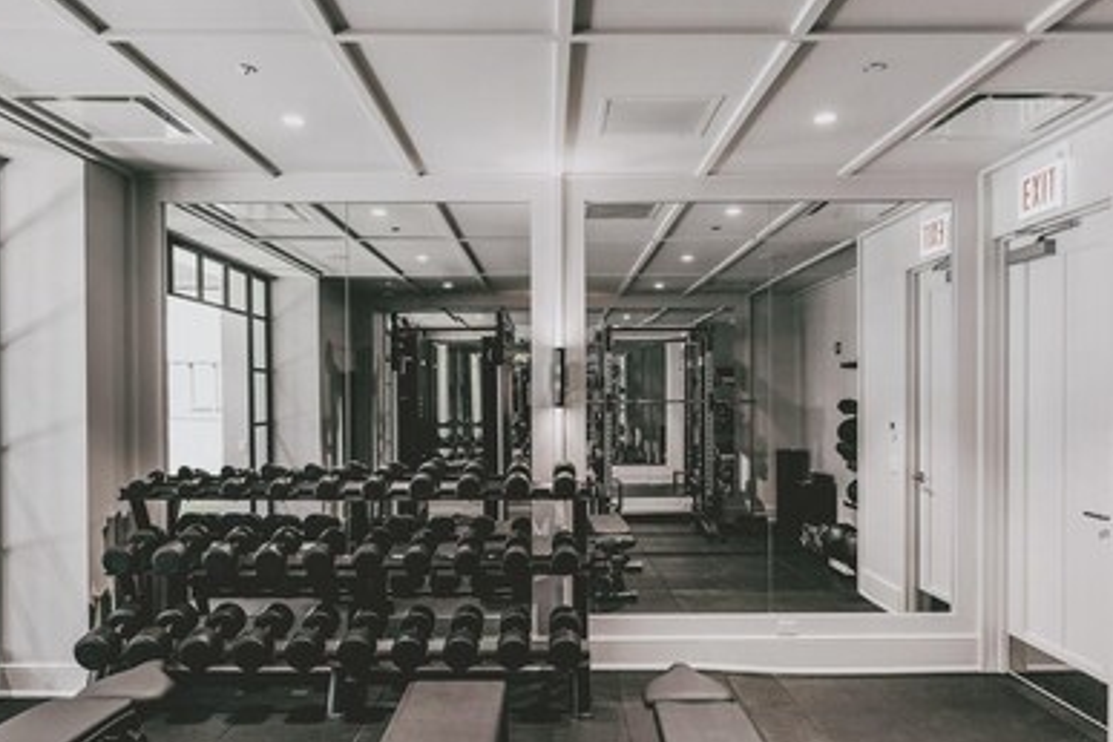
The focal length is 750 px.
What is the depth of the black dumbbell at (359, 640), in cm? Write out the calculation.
Edges: (366, 610), (354, 677)
Physical size ≈ 29.7 cm
Size in pixels = sqrt((366 - 354)^2 + (677 - 610)^2) = 68 px
Distance = focal length * physical size / size in pixels = 750 * 29.7 / 68 = 327.6 cm
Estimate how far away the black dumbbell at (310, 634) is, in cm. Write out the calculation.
Edges: (332, 606), (295, 671)
Physical size ≈ 32.3 cm
Size in pixels = sqrt((332 - 295)^2 + (671 - 606)^2) = 75 px
Distance = focal length * physical size / size in pixels = 750 * 32.3 / 75 = 323.0 cm
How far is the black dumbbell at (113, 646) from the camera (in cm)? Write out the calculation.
Edges: (83, 668), (142, 617)
Physical size ≈ 34.1 cm
Size in pixels = sqrt((142 - 83)^2 + (668 - 617)^2) = 78 px
Distance = focal length * physical size / size in pixels = 750 * 34.1 / 78 = 327.9 cm
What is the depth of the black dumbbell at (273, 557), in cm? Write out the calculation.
Edges: (286, 527), (263, 586)
Physical size ≈ 28.6 cm
Size in pixels = sqrt((286 - 263)^2 + (586 - 527)^2) = 63 px
Distance = focal length * physical size / size in pixels = 750 * 28.6 / 63 = 340.5 cm
